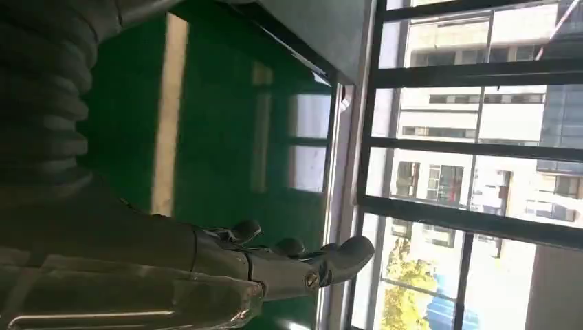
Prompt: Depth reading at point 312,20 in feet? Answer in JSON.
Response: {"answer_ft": 1.3}

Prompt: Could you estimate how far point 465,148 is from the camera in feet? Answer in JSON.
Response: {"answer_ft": 5.1}

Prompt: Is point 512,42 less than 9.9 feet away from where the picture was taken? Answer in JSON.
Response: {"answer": true}

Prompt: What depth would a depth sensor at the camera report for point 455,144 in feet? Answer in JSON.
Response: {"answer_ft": 5.2}

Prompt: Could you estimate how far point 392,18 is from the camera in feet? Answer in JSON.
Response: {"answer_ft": 5.4}

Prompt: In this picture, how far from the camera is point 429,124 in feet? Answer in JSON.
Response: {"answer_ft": 5.4}

